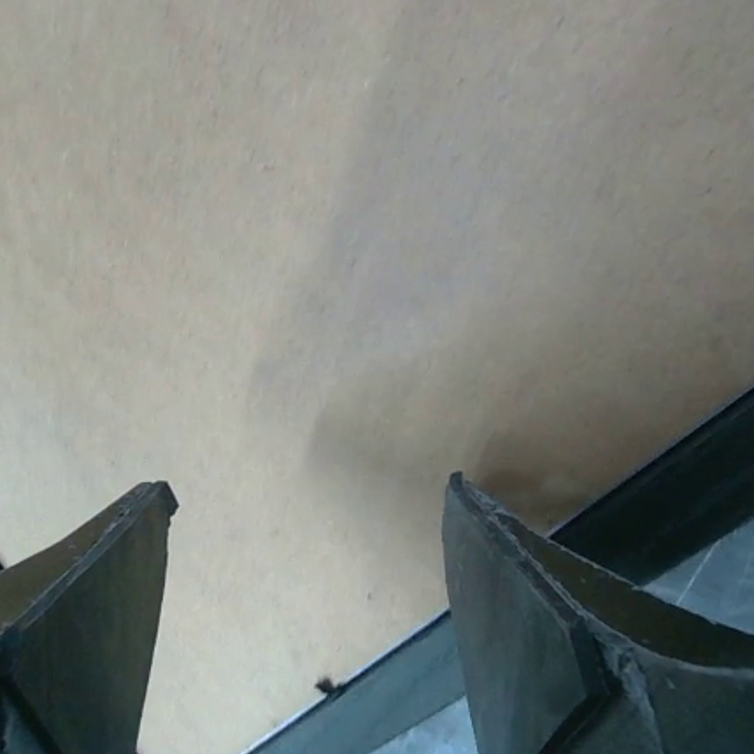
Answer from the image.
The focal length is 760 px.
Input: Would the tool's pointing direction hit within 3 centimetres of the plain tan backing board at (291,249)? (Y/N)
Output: Y
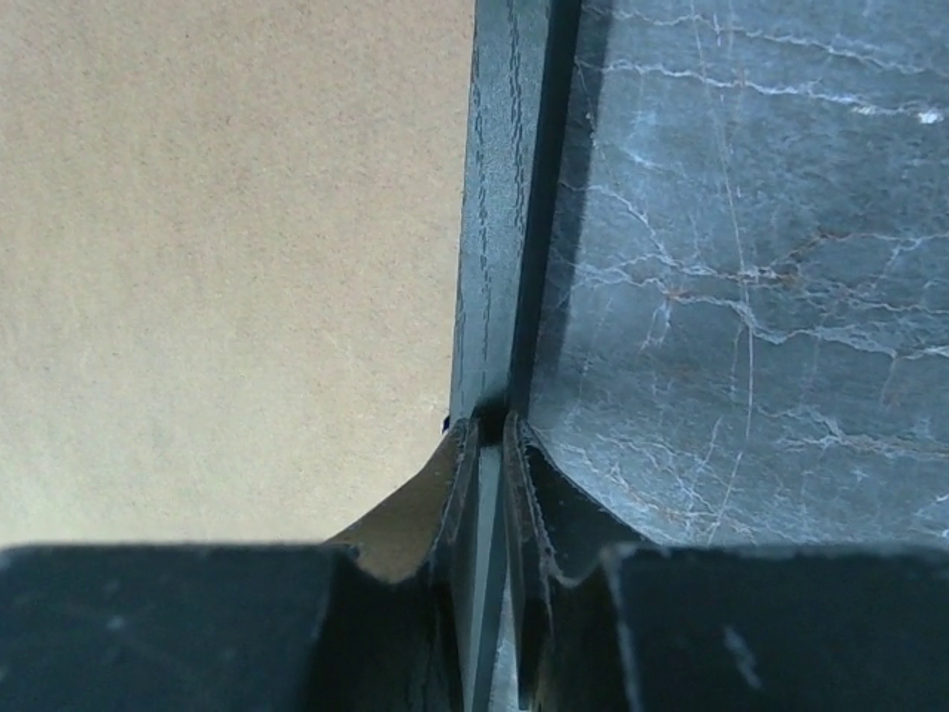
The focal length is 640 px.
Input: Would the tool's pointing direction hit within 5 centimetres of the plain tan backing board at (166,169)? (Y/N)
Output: N
